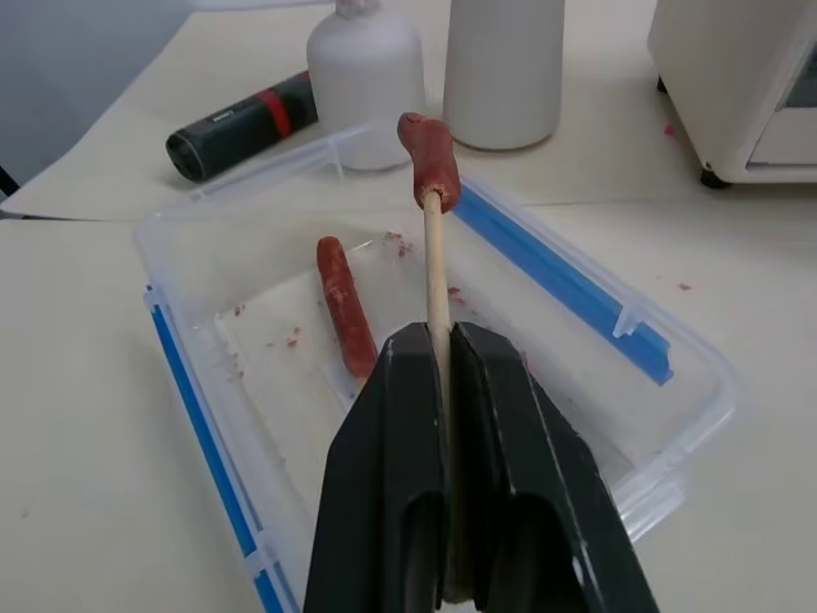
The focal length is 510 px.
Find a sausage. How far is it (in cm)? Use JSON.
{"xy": [359, 348], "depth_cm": 22.9}
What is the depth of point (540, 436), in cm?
6.3
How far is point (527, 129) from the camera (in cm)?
33.0
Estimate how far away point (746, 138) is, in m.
0.249
